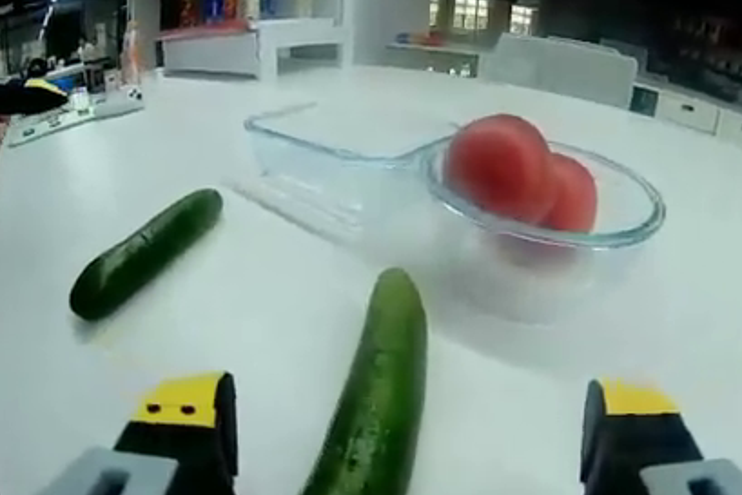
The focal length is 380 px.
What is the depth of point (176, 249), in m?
0.233
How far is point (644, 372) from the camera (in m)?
0.166
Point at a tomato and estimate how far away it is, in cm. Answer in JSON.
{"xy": [499, 158], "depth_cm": 19.5}
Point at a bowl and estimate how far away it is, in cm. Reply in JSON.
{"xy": [479, 263], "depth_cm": 25.7}
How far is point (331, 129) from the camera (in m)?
0.420
